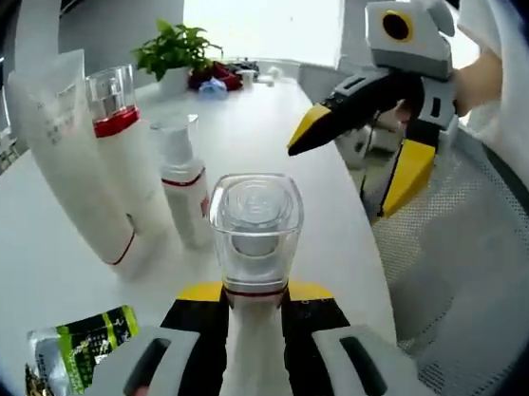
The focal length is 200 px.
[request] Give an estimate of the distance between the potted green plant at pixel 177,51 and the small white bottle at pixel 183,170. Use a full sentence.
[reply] The estimated distance from the small white bottle at pixel 183,170 to the potted green plant at pixel 177,51 is 30.1 inches.
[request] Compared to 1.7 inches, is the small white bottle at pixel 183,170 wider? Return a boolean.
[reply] False
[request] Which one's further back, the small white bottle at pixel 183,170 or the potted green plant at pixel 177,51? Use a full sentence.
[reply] Between the small white bottle at pixel 183,170 and the potted green plant at pixel 177,51, the more distant from the lens is the potted green plant.
